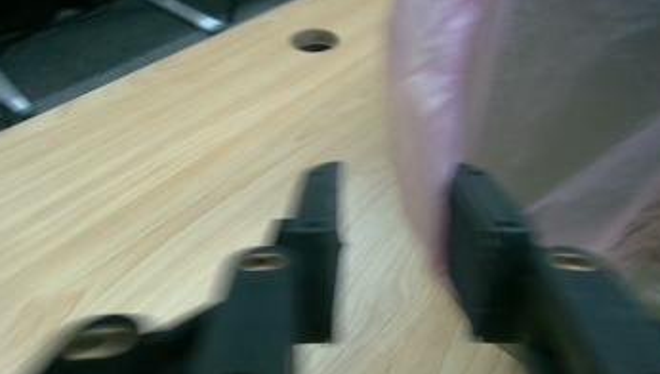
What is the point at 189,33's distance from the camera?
177.9 centimetres

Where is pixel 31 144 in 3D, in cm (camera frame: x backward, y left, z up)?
(-33.1, 22.8, 3.3)

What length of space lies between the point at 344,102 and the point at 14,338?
0.269 meters

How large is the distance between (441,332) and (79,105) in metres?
0.341

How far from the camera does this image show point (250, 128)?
1.105 feet

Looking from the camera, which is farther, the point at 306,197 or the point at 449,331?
the point at 449,331

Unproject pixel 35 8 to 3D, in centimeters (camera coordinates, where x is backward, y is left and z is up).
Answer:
(-178.6, 120.5, 73.2)

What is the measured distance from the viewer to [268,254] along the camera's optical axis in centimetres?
7.7

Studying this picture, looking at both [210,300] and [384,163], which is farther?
[384,163]

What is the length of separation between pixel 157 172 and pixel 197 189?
0.121ft

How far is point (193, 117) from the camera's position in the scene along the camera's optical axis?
1.144 feet

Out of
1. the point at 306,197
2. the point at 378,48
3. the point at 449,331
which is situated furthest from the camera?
the point at 378,48

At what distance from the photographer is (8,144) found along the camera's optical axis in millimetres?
332

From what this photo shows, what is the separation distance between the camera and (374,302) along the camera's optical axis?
229 mm

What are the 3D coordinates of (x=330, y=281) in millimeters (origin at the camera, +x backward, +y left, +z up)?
(-84, 0, -19)

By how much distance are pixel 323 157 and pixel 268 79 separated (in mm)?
118

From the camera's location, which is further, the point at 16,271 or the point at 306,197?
the point at 16,271

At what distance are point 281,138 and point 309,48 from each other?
141 mm

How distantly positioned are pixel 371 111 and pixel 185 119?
0.500 ft

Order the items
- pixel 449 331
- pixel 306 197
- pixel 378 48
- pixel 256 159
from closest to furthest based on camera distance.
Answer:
pixel 306 197, pixel 449 331, pixel 256 159, pixel 378 48

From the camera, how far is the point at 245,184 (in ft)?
0.968

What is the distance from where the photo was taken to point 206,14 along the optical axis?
5.994ft

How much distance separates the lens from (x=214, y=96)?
14.48 inches
